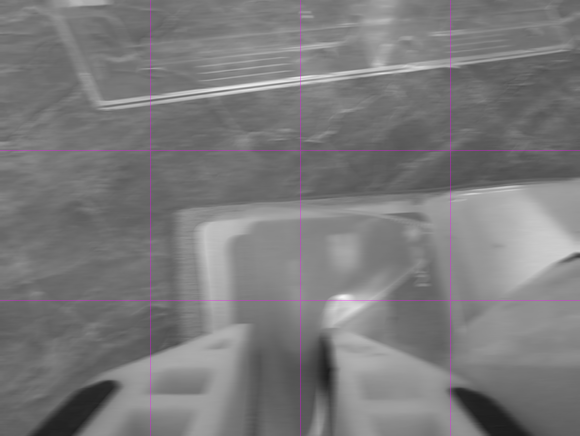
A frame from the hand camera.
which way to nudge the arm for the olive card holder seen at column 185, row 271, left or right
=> left
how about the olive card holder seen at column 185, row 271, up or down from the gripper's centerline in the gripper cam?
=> up
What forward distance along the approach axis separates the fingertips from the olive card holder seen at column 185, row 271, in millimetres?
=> 16 mm
